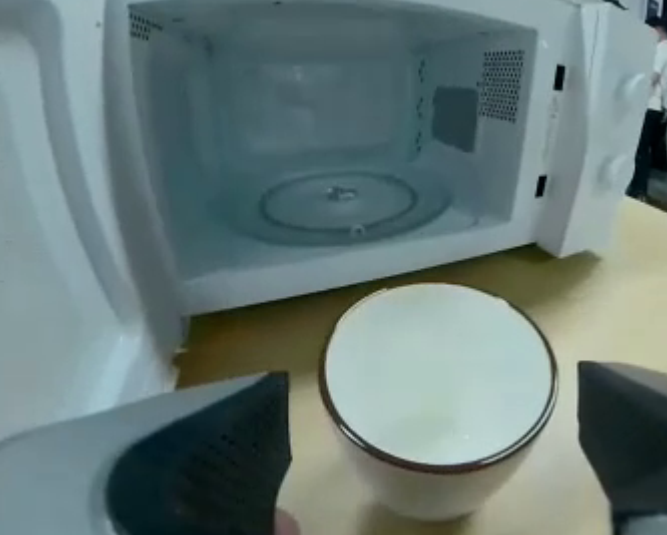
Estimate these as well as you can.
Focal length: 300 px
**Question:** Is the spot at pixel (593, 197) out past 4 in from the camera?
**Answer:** yep

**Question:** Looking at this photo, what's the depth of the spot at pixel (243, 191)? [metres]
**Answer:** 0.364 m

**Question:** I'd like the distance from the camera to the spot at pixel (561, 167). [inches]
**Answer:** 8.2 in

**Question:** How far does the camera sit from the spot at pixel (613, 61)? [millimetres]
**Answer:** 142 mm

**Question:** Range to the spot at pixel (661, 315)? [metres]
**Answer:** 0.171 m

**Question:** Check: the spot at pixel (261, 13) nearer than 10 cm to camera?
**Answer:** nope

